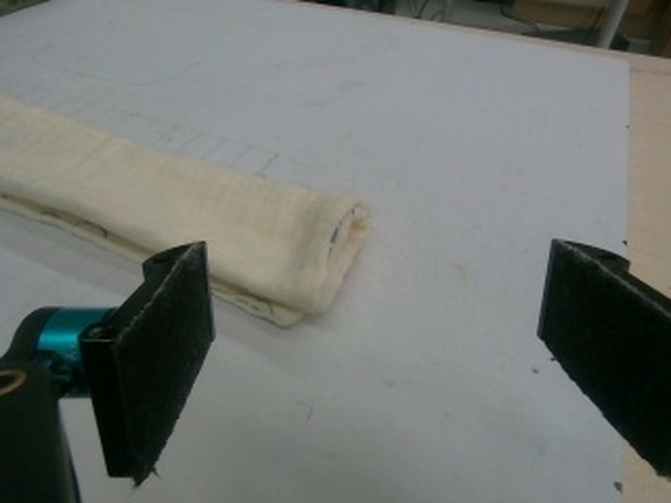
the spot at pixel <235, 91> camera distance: 13.5 in
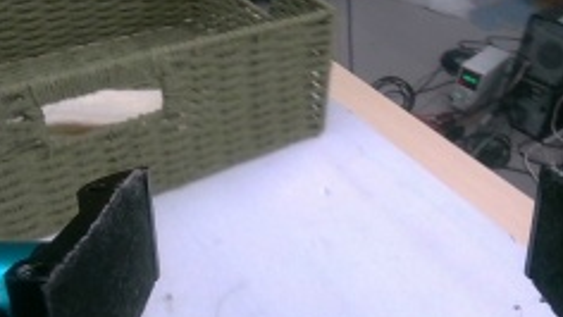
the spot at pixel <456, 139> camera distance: 62.3 in
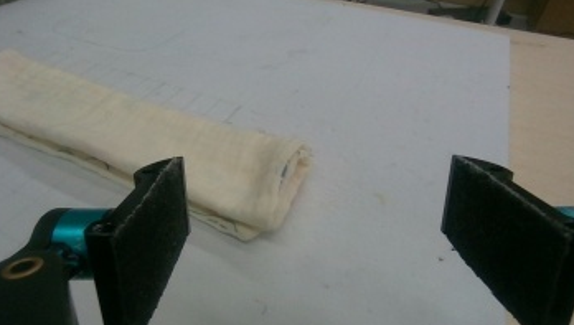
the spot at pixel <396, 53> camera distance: 14.4 in
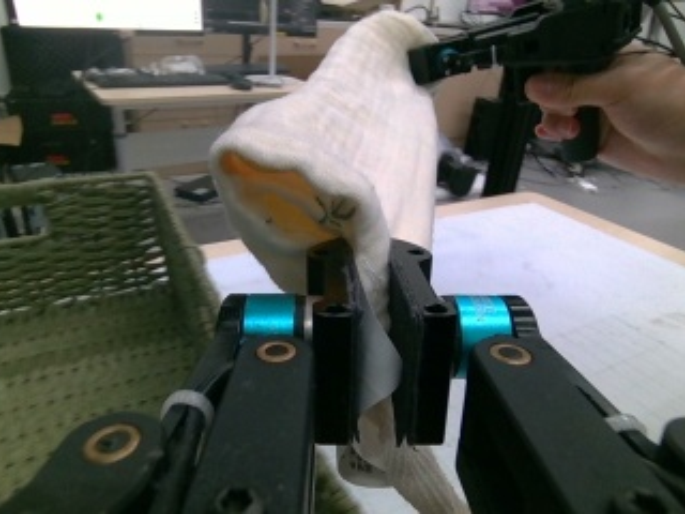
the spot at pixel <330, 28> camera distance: 106.0 in
